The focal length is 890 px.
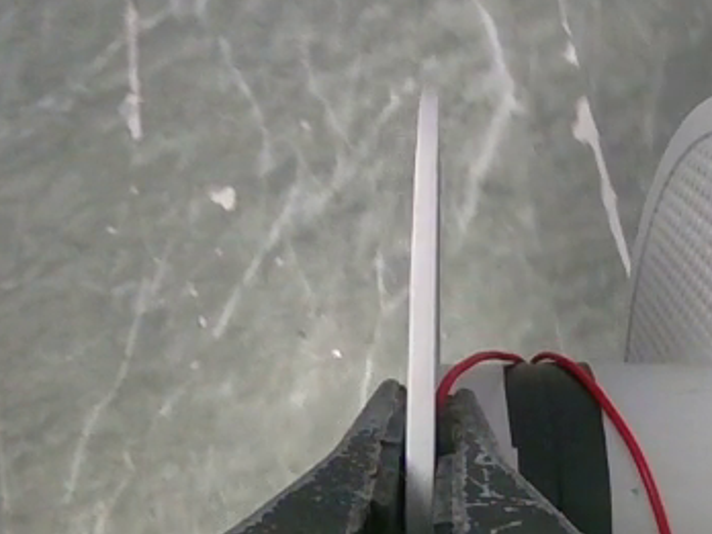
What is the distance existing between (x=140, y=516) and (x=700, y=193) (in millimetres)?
315

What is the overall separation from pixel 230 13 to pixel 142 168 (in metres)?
0.094

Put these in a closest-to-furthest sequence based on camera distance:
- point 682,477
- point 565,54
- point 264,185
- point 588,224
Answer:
point 682,477 < point 588,224 < point 565,54 < point 264,185

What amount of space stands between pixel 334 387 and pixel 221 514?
2.97 inches

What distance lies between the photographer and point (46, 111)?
503mm

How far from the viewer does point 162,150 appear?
0.470 m

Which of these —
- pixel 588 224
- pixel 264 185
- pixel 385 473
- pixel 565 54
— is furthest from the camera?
pixel 264 185

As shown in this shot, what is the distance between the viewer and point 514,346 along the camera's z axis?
37.5 centimetres

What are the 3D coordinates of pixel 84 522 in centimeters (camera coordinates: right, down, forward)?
(-12.4, 11.9, 42.5)

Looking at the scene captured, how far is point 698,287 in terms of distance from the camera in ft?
0.614

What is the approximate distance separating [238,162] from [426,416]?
353 mm

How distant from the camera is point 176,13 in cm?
49.2

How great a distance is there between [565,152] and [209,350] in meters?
0.190

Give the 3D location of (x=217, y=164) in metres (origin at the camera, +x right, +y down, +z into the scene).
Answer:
(-0.067, -0.051, 0.455)

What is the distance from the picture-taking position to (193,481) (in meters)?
0.411

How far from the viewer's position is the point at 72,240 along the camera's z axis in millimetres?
473

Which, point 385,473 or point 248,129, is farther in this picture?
point 248,129

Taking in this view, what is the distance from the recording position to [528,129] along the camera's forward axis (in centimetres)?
40.2

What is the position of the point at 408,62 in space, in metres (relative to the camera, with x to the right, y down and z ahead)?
(0.027, -0.099, 0.434)

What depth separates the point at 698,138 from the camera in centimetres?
18.8

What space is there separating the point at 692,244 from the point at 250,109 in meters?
0.305

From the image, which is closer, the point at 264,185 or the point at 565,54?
the point at 565,54

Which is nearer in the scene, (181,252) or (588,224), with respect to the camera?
(588,224)
